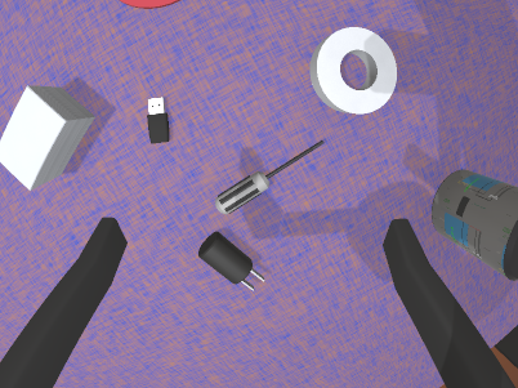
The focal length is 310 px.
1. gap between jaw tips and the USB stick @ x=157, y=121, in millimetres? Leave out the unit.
145
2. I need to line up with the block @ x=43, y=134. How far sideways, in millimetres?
143 left
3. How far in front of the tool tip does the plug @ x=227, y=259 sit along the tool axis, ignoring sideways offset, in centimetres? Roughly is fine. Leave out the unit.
7
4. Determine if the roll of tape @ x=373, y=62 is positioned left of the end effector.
no
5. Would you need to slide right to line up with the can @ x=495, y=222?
yes
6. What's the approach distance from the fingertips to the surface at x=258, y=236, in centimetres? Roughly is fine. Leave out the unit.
10
